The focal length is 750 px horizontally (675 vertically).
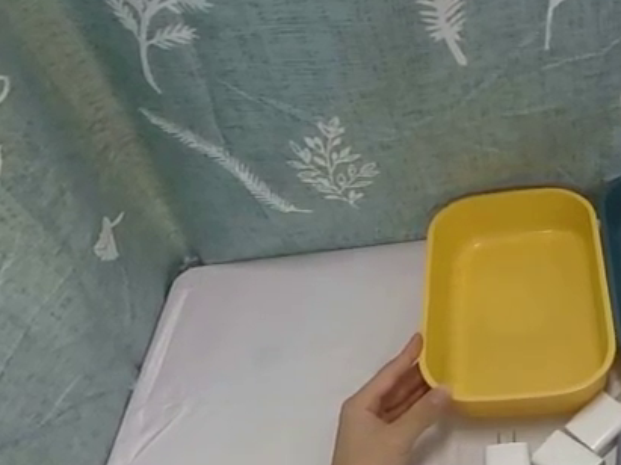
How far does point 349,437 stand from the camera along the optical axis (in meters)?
0.600

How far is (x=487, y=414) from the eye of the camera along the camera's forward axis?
2.057 ft

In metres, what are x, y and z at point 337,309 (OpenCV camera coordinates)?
(0.030, 0.086, 0.773)

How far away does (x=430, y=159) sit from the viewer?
677 mm

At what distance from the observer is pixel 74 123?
697 millimetres

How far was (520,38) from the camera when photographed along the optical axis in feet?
1.818

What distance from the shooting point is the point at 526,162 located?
0.681m

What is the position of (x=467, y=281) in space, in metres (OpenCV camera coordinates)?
(0.150, 0.053, 0.709)

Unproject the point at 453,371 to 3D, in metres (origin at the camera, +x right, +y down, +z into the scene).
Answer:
(0.128, 0.138, 0.665)

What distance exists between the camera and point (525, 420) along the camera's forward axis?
0.607 meters

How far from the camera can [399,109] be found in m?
0.618

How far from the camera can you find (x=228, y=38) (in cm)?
58.8
